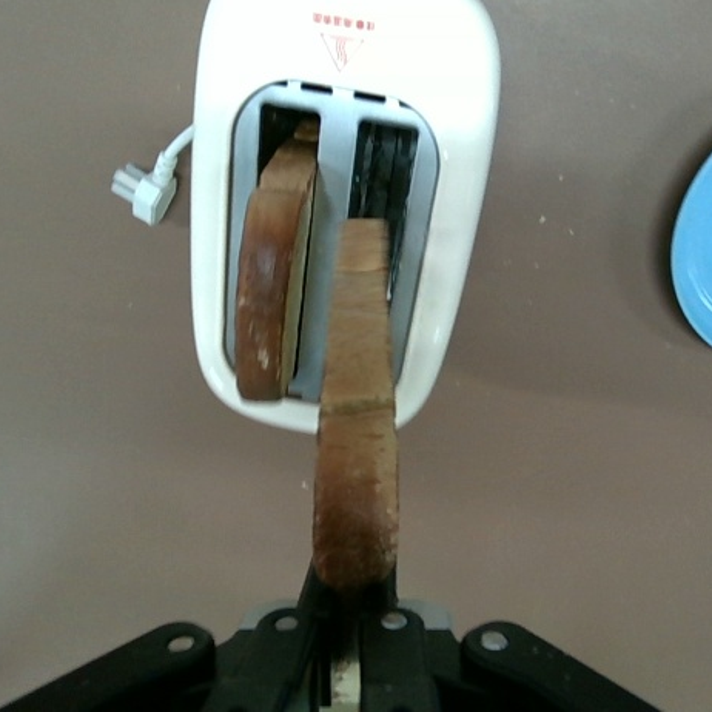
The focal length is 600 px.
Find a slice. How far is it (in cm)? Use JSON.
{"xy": [356, 419], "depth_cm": 13.2}
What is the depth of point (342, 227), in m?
0.205
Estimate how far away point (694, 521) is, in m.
0.521
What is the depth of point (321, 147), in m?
0.253
